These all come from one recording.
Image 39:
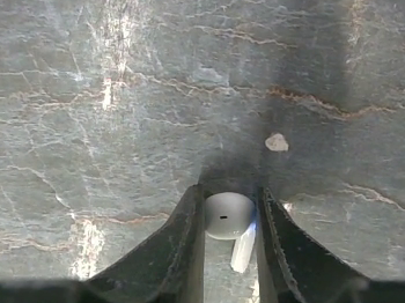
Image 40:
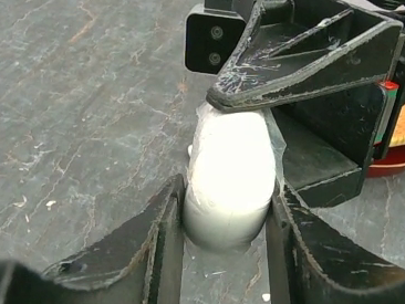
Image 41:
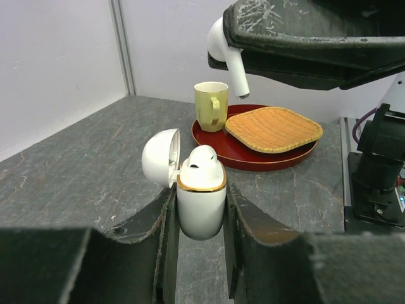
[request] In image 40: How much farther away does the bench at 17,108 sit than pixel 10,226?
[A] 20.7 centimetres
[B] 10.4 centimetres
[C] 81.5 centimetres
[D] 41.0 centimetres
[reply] [B] 10.4 centimetres
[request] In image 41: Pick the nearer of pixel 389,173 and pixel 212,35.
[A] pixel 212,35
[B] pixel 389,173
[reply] [A] pixel 212,35
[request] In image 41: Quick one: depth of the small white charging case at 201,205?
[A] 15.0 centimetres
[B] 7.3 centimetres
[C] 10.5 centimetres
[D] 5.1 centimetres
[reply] [C] 10.5 centimetres
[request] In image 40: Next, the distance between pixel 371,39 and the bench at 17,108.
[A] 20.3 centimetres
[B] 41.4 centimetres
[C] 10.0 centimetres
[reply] [B] 41.4 centimetres
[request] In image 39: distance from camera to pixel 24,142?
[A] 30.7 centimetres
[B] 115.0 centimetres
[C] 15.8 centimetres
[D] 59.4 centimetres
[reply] [C] 15.8 centimetres
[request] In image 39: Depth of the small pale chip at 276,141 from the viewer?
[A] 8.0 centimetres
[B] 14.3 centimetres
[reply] [B] 14.3 centimetres
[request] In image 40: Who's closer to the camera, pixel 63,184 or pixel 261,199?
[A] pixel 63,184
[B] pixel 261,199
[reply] [B] pixel 261,199
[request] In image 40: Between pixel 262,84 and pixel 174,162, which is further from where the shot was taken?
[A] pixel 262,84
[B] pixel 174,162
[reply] [B] pixel 174,162
